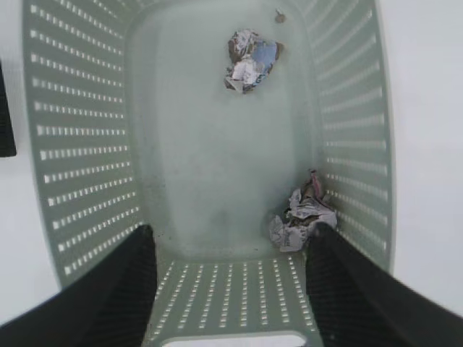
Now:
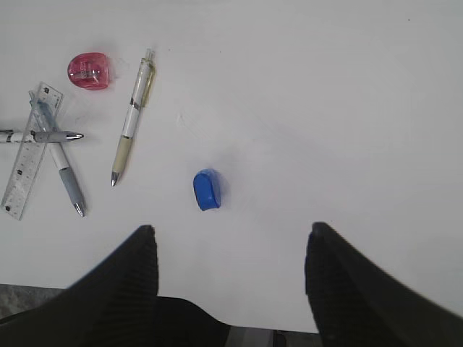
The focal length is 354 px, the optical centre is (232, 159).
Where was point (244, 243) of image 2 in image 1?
out of view
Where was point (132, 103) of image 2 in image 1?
out of view
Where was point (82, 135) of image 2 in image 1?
out of view
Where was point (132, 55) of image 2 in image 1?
out of view
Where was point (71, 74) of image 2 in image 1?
out of view
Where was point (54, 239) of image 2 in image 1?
out of view
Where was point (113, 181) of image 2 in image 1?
out of view
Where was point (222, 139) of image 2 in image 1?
out of view
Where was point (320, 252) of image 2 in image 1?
on the gripper
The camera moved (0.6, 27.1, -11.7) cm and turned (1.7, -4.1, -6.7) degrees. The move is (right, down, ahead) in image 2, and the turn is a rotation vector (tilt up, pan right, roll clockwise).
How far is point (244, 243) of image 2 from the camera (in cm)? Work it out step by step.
Same point in image 1: out of view, so can't triangulate
Depth ≈ 36.6 cm
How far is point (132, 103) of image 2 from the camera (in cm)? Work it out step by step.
Same point in image 1: out of view, so can't triangulate
Depth ≈ 37.1 cm
